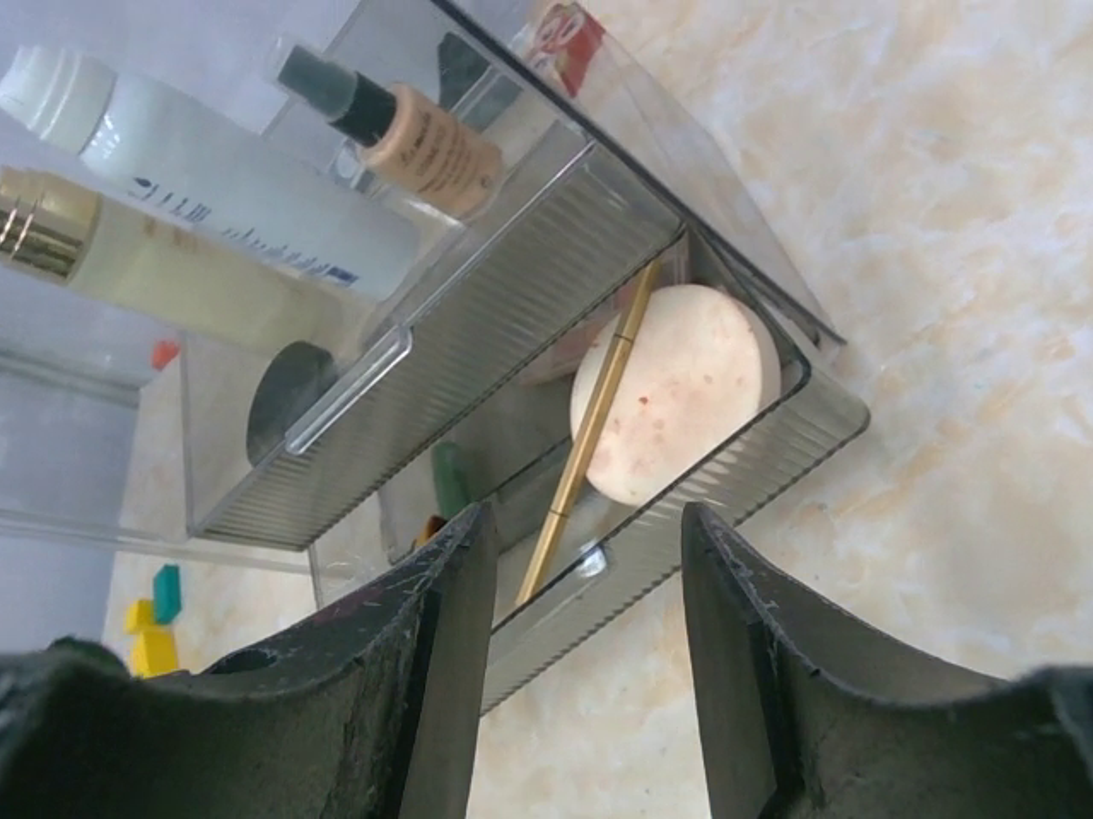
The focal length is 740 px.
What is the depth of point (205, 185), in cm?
28.1
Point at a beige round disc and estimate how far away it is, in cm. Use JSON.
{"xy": [701, 376], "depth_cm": 27.0}
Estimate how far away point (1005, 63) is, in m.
0.30
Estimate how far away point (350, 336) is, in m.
0.34
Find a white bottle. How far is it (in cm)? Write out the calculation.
Pixel: (178, 157)
Edge pixels: (181, 217), (229, 121)
Apparent size = √((229 - 181)² + (217 - 121)²) = 107 px
True size ≈ 4.2 cm
Distance from the camera = focal length × true size / apparent size = 740 × 4.2 / 107 = 29.0 cm
